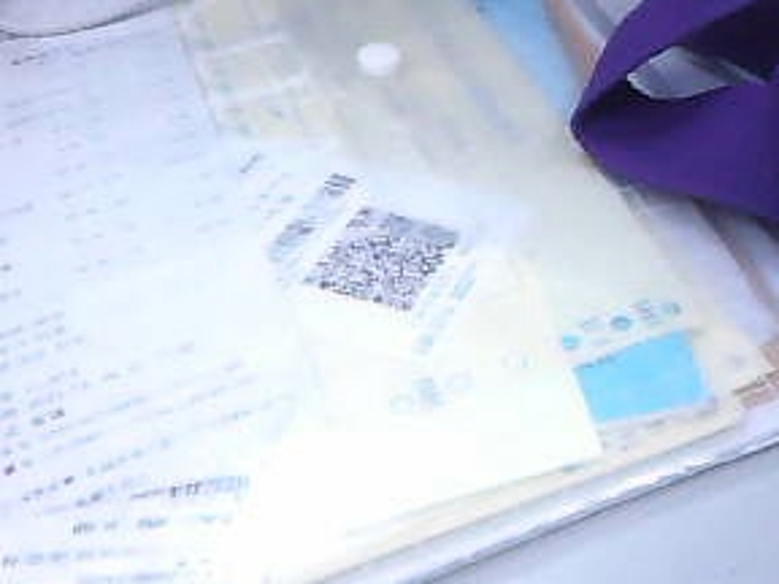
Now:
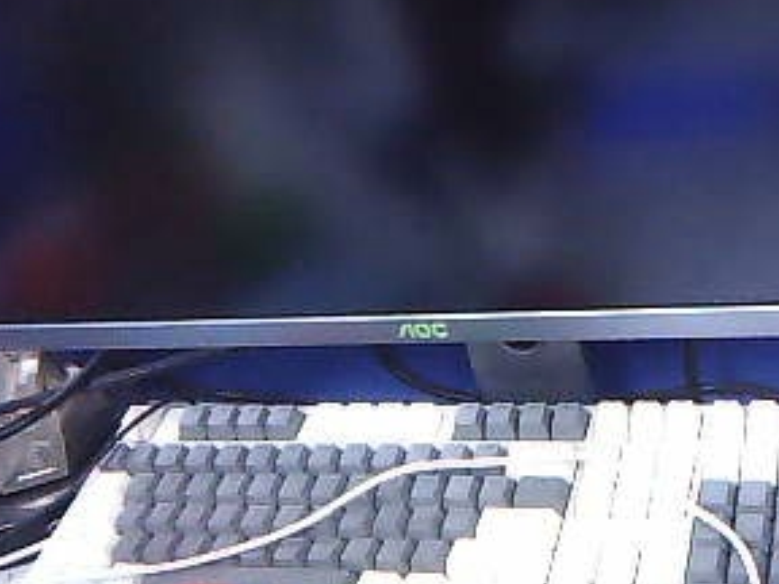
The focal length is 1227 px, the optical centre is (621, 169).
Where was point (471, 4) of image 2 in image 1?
out of view
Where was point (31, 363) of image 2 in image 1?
out of view
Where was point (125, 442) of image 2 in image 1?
out of view
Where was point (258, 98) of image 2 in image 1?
out of view
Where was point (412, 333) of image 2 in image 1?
out of view
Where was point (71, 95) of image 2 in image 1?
out of view
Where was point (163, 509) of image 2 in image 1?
out of view
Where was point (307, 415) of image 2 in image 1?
out of view
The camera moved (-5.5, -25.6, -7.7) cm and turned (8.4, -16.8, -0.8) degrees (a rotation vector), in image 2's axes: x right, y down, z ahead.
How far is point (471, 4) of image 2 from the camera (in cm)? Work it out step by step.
Match in image 1: out of view, so can't triangulate
Estimated depth ≈ 45.9 cm
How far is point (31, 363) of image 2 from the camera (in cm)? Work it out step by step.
Match in image 1: out of view, so can't triangulate
Estimated depth ≈ 69.5 cm
